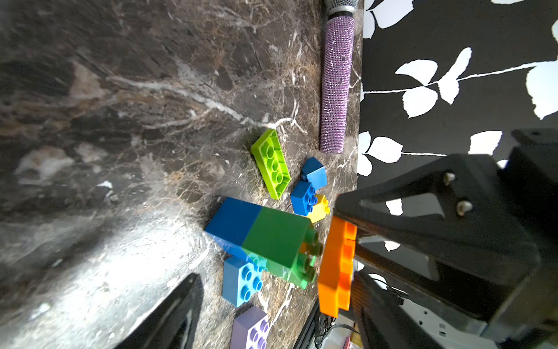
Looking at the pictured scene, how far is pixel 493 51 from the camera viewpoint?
45.0cm

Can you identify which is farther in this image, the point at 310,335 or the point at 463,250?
the point at 310,335

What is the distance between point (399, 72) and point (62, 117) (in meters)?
0.69

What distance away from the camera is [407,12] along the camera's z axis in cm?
51.7

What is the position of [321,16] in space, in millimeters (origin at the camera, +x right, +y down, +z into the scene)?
(72, -215, 294)

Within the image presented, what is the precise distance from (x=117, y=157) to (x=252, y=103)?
11.6 centimetres

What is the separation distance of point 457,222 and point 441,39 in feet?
2.04

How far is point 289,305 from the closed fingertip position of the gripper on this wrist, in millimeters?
242

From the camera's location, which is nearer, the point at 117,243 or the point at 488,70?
the point at 117,243

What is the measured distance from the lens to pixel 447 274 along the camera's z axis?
0.388 feet

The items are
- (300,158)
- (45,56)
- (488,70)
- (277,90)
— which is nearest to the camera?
(45,56)

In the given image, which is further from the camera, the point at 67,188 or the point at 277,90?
the point at 277,90

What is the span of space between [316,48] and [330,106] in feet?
0.27

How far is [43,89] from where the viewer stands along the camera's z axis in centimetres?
7.9

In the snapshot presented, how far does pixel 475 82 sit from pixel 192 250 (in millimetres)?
694

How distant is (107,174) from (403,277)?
17.7 centimetres

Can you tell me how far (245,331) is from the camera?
0.18 metres

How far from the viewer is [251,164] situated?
0.628 feet

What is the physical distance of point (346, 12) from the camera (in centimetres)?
27.4

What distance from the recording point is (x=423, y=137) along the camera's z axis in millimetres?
560

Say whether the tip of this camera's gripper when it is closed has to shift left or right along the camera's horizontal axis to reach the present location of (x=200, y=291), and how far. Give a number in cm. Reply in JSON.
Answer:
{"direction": "left", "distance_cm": 3.6}

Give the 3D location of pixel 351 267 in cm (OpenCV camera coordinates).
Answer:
(4.3, 5.0, 10.7)

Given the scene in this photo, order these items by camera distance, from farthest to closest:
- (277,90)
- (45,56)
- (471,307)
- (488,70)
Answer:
(488,70) > (277,90) > (471,307) > (45,56)

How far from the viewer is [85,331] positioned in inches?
3.84

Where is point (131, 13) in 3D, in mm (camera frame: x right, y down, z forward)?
(-74, -76, 101)

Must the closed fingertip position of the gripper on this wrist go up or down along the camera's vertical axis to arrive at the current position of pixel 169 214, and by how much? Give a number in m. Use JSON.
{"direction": "up", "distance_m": 0.023}

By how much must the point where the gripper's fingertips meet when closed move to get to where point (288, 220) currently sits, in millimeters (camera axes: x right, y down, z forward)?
(10, -19, 35)
